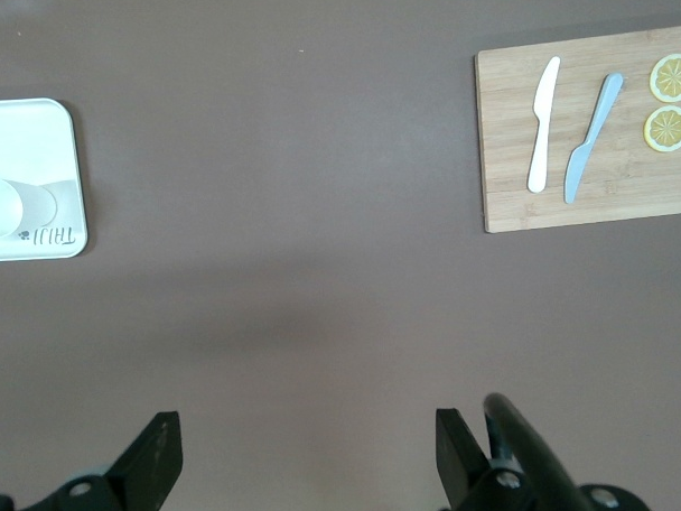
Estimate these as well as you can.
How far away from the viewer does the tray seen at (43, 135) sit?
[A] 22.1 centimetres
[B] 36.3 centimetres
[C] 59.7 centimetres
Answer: C
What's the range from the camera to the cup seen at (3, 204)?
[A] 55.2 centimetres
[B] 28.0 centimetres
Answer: A
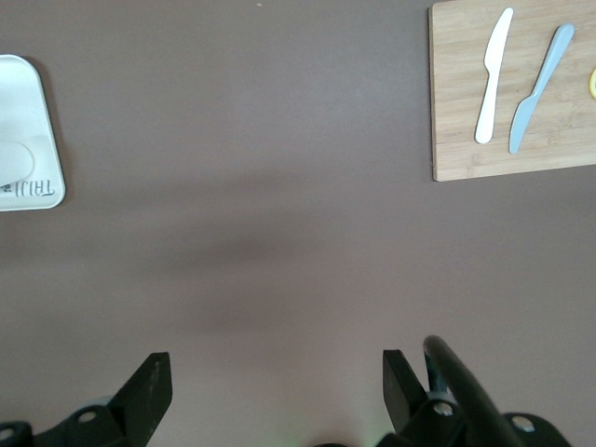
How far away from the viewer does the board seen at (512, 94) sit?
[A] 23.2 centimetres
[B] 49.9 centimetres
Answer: B
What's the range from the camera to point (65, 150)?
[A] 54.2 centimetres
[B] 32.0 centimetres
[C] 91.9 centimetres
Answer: A
